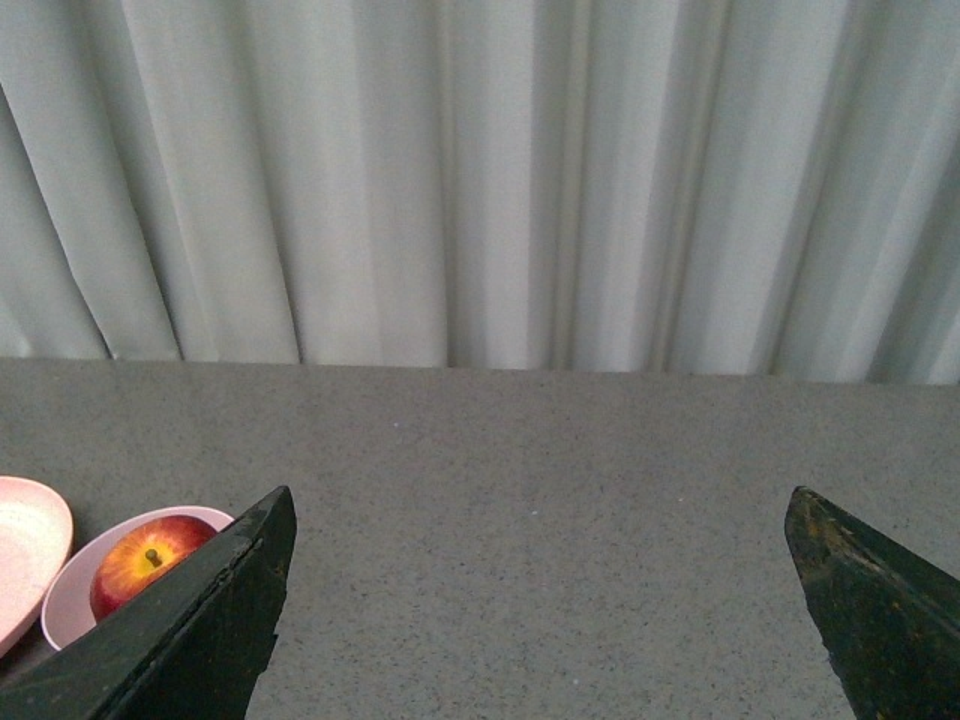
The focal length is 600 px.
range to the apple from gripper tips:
0.346 meters
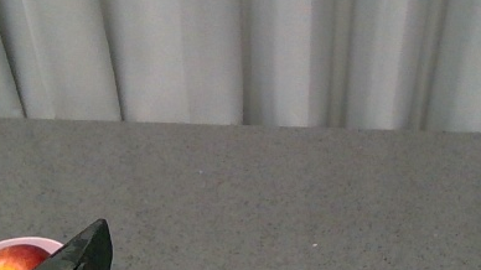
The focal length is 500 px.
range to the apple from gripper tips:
0.345 meters
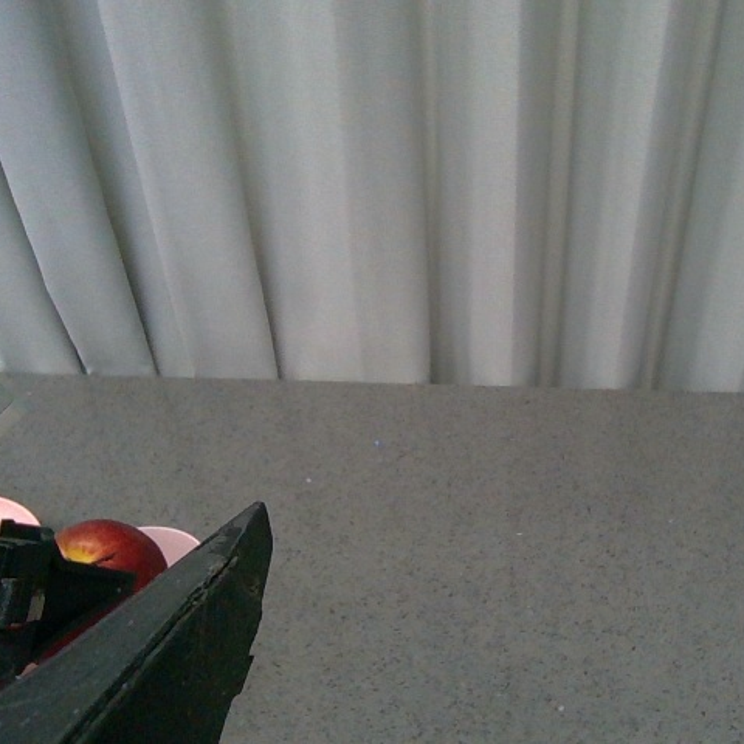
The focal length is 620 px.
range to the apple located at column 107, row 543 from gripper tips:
0.329 meters
